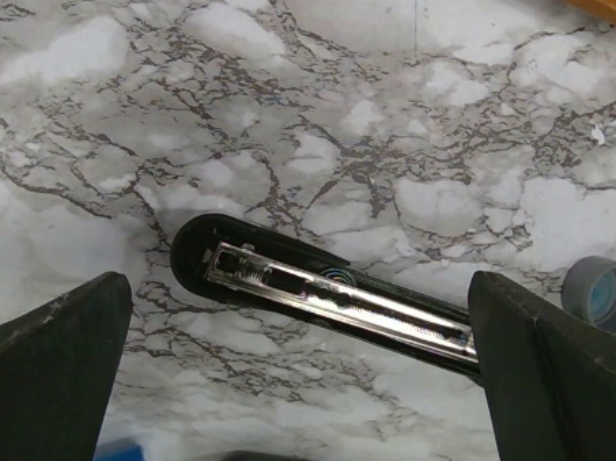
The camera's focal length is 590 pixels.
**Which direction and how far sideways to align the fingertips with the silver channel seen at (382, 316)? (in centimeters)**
right by 2.6 centimeters

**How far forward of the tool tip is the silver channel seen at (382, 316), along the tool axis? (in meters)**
about 0.024 meters

